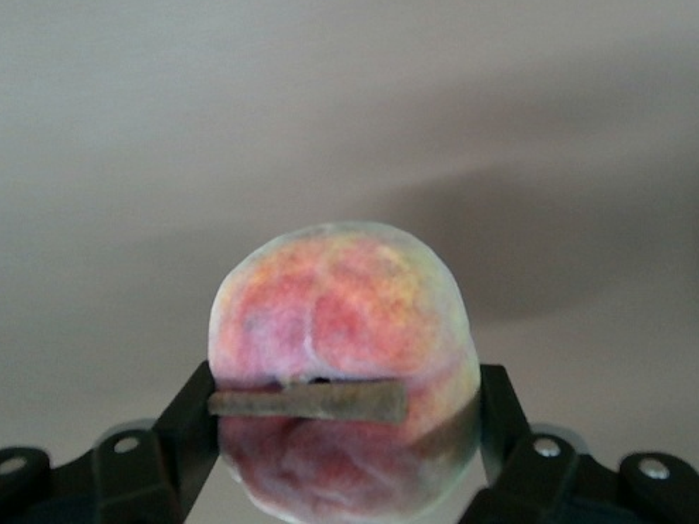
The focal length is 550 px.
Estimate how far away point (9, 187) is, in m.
0.267
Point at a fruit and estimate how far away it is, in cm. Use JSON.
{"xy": [338, 301], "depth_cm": 12.5}
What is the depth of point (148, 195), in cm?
26.7
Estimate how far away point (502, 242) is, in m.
0.269
